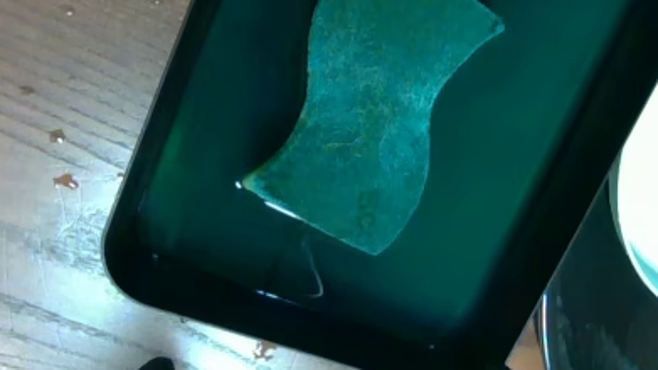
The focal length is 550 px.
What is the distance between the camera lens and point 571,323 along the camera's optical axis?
0.30m

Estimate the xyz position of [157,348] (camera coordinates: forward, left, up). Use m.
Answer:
(0.269, 0.085, -0.082)

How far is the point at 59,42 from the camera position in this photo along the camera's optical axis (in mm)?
228

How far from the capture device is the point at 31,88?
0.755 feet

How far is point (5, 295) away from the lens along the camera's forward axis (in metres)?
0.25

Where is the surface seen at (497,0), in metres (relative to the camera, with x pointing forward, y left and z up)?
(0.250, -0.077, 0.084)

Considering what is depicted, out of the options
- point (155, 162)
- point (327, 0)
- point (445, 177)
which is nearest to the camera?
point (327, 0)

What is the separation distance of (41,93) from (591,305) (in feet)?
0.97

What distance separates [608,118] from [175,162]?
0.652 feet

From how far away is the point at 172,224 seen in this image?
25.0 cm

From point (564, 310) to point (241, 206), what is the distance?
0.18 m

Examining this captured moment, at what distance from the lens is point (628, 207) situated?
0.28 meters

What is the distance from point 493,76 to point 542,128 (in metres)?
0.04

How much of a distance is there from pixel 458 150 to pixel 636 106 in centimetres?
7.9

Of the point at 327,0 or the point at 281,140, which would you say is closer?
the point at 327,0

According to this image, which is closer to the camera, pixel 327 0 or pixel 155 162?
pixel 327 0

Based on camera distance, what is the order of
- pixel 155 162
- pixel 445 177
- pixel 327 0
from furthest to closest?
1. pixel 445 177
2. pixel 155 162
3. pixel 327 0

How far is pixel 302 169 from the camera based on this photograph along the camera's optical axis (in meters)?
0.23

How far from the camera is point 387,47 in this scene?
0.727 feet

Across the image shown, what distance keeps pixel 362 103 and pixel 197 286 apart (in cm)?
11.2

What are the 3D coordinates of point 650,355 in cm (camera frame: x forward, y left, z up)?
(31.7, -18.9, -10.0)

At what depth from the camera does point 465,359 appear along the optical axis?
0.27 m

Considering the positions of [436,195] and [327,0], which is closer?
[327,0]
